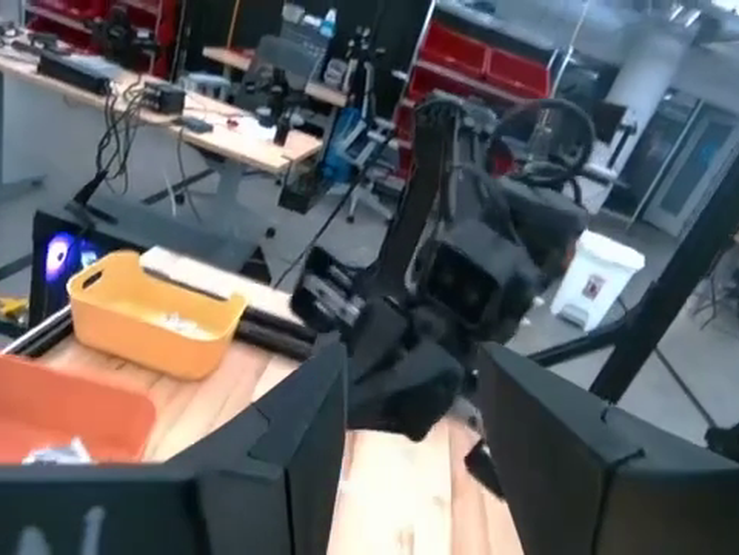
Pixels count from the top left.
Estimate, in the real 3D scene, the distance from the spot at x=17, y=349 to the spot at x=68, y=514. ~0.657m.
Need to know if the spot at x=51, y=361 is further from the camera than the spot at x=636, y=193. No.
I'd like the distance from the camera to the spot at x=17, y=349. ~0.565m.
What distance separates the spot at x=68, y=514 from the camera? ~0.034m.
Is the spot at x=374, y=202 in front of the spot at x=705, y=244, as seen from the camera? No.
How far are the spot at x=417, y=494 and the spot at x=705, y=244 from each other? ~0.465m.
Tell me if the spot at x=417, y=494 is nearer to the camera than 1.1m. Yes.
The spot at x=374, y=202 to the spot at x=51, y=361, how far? ~3.652m.
